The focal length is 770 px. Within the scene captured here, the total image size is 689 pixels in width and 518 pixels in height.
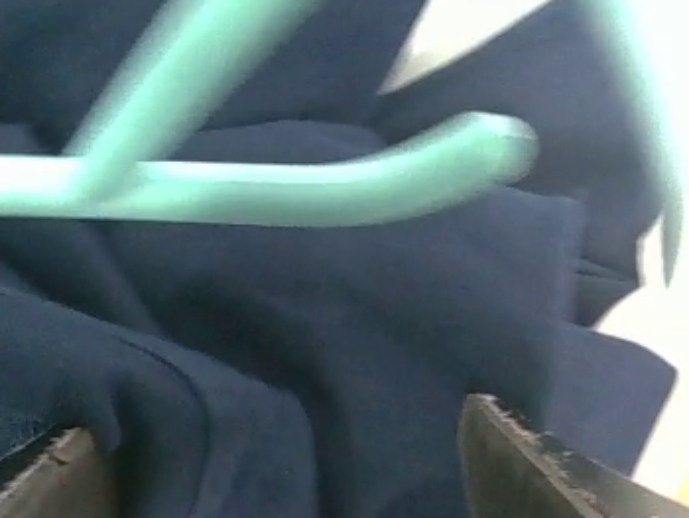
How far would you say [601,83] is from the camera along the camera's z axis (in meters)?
0.217

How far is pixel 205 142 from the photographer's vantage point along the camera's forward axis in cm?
17.4

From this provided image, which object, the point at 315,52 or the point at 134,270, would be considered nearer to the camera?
the point at 134,270

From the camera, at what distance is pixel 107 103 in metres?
0.177

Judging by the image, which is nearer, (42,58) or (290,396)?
(290,396)

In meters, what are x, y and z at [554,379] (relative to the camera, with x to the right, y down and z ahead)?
(0.043, 0.025, 0.159)

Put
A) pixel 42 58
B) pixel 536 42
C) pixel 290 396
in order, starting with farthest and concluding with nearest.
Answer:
pixel 536 42 > pixel 42 58 > pixel 290 396

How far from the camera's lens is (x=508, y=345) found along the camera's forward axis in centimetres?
15.6

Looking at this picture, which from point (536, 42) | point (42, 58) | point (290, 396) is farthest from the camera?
point (536, 42)

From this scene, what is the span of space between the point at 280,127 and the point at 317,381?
0.059 meters

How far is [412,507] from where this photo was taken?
6.37 inches

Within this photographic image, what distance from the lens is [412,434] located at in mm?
159

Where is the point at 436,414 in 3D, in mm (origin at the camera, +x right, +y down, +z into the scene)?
(19, 32, 159)

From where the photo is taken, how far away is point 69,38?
0.576ft

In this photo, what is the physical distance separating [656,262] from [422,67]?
0.316 ft

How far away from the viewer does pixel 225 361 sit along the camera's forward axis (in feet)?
0.519

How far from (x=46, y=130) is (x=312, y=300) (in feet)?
0.246

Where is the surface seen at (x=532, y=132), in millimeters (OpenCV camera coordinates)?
(50, -33, 211)

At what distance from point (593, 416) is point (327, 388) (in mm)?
59

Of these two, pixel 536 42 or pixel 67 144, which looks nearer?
pixel 67 144

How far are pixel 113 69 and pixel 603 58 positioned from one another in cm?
13.0

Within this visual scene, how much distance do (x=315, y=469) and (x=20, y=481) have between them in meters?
0.073

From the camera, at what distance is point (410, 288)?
157 mm
